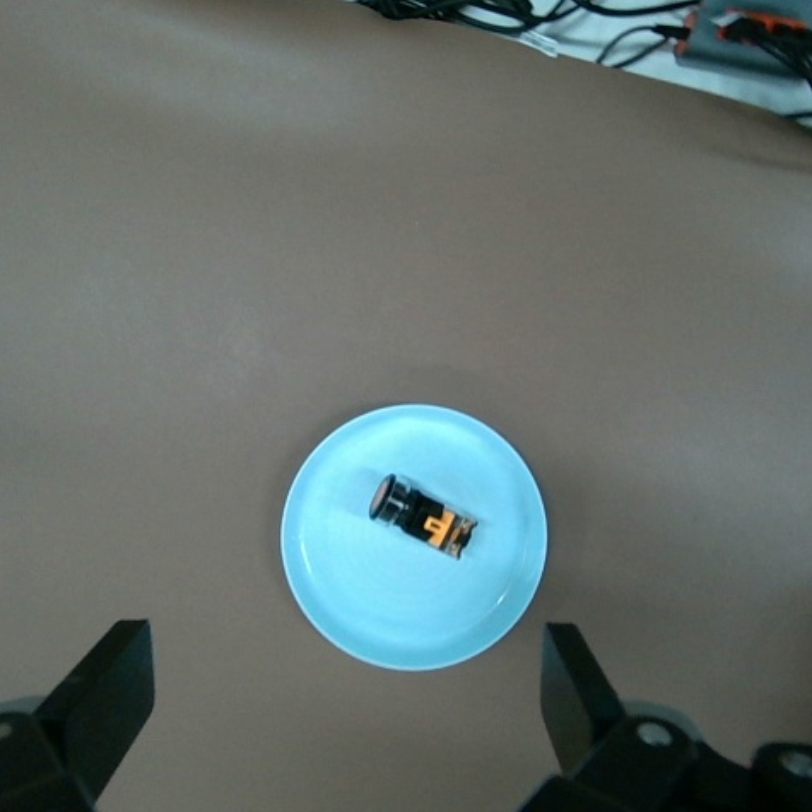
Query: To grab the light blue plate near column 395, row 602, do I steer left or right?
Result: right
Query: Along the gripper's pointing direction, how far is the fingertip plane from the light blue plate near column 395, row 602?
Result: 31 cm
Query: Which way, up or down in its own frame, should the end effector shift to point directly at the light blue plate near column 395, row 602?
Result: down
